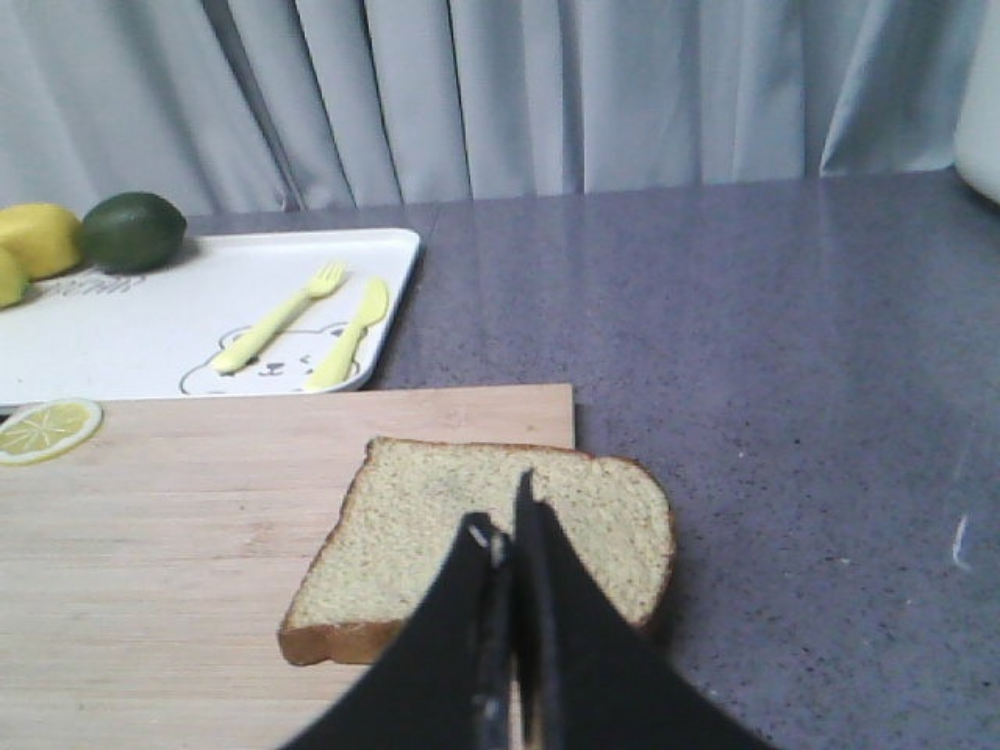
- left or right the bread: left
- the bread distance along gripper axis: 20 cm
